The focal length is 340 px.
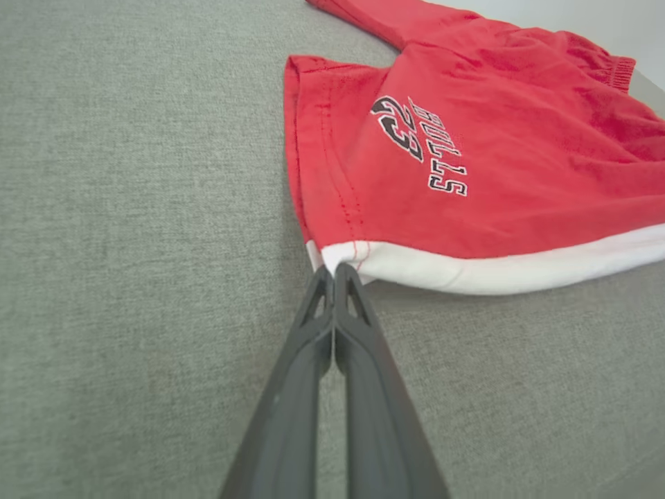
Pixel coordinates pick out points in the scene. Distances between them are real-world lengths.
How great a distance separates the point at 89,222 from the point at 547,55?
309 mm

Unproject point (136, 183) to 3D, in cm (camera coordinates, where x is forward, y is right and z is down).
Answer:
(12.6, -7.5, -2.5)

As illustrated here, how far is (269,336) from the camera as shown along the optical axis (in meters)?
0.116

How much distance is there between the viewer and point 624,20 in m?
0.663

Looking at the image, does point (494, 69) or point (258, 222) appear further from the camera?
point (494, 69)

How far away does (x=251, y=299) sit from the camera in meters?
0.119

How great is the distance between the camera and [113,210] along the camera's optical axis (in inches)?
4.66

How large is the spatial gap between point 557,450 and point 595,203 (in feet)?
0.418

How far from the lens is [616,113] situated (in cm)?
23.7

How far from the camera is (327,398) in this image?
0.115 m

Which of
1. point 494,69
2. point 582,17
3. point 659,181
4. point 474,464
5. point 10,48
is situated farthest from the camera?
point 582,17

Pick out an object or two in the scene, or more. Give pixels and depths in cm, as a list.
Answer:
- shorts (496, 160): 19.1 cm

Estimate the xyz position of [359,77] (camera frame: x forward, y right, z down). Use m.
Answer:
(0.183, 0.014, -0.095)

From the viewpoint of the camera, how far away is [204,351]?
0.108 m

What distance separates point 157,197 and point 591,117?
289mm

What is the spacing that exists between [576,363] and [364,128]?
14.6cm

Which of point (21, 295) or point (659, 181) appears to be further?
point (659, 181)

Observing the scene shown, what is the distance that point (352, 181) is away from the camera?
13.3cm
